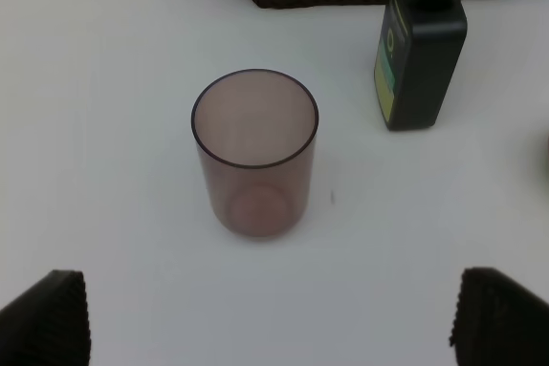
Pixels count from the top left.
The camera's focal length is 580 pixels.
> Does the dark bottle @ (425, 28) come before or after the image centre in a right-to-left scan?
Before.
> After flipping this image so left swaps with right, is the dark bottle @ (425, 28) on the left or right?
Left.
